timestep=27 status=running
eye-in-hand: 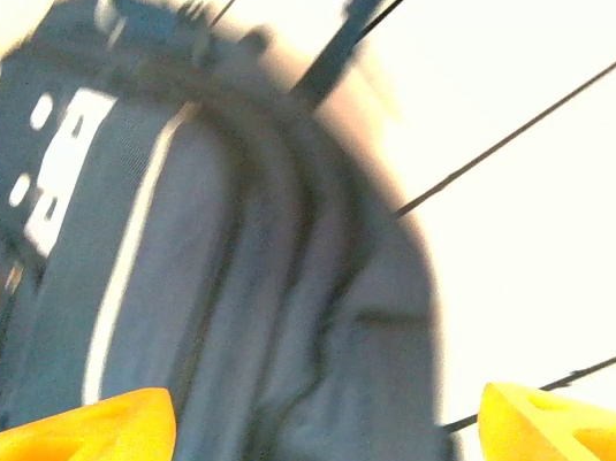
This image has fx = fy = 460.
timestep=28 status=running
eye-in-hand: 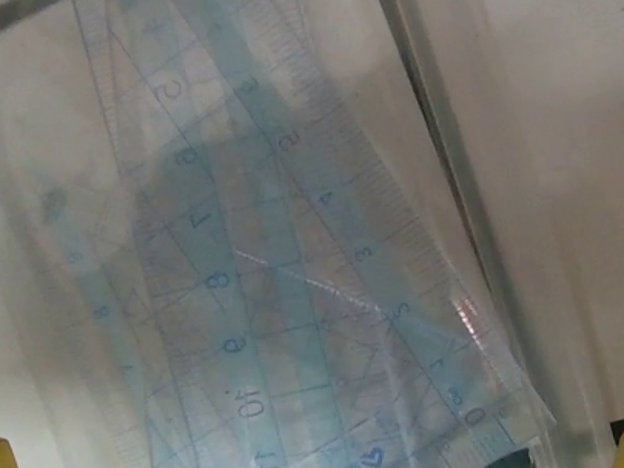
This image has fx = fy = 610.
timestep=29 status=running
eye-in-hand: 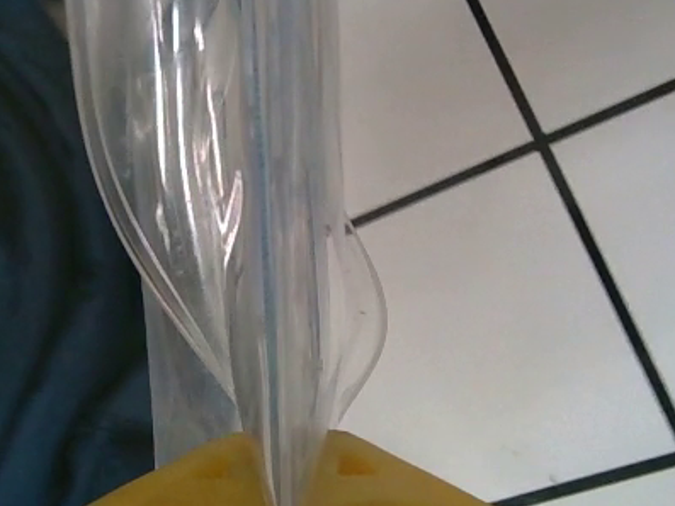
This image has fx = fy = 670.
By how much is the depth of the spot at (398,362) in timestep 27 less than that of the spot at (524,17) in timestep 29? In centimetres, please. 3.3 centimeters.
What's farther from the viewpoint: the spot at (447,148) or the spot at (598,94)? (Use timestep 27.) The spot at (447,148).
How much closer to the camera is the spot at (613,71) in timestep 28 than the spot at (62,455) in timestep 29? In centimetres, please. 11.0 centimeters.
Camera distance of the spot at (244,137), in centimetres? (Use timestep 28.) 9.9 centimeters.
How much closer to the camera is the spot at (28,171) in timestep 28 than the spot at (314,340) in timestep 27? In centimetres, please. 8.8 centimeters.
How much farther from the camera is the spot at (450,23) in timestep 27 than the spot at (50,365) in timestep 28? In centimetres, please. 11.9 centimeters.
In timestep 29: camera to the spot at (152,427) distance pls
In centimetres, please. 21.3 centimeters.
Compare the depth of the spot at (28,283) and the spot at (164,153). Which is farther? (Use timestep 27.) The spot at (28,283).
